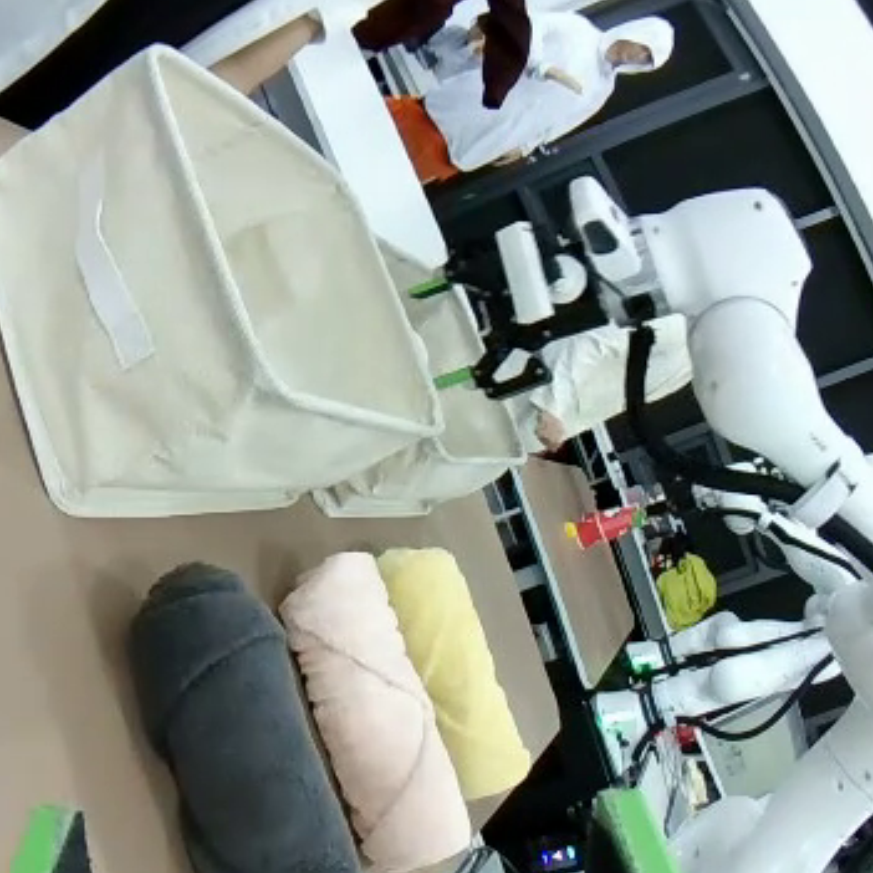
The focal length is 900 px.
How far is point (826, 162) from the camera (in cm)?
385.7
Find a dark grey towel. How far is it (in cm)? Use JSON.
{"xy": [269, 844], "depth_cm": 41.4}
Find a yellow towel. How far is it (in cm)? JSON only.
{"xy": [446, 645], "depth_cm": 73.2}
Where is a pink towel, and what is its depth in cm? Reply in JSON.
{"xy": [364, 687], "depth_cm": 58.2}
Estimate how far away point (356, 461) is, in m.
0.593
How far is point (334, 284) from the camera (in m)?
0.666
